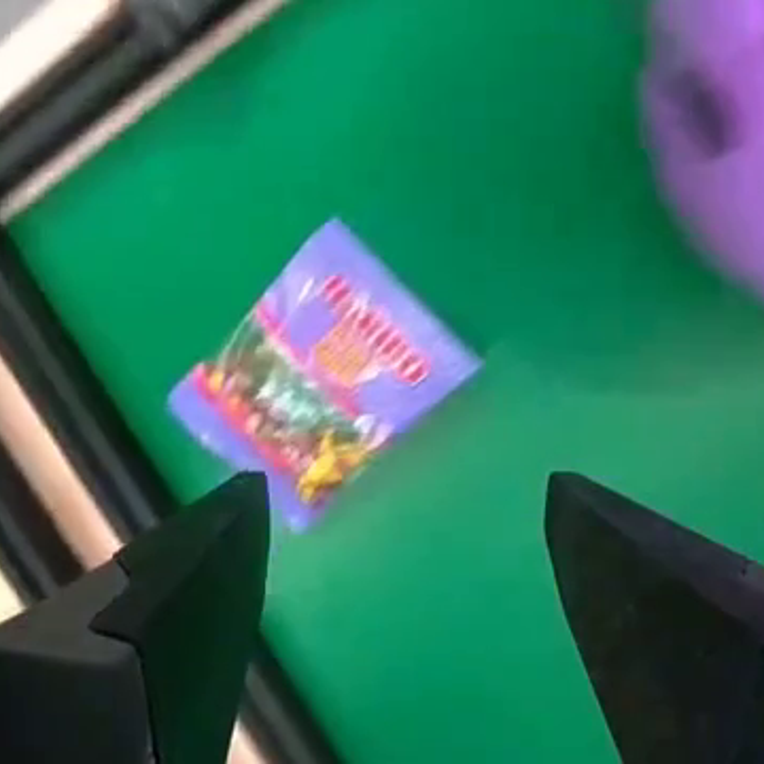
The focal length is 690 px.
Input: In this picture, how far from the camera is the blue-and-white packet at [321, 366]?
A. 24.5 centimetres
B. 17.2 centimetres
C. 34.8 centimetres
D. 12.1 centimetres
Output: A
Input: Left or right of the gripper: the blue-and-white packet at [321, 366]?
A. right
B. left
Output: B
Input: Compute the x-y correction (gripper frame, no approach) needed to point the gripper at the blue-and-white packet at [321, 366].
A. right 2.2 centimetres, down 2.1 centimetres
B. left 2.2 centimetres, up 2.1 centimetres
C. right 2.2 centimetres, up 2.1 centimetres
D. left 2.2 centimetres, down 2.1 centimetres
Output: D
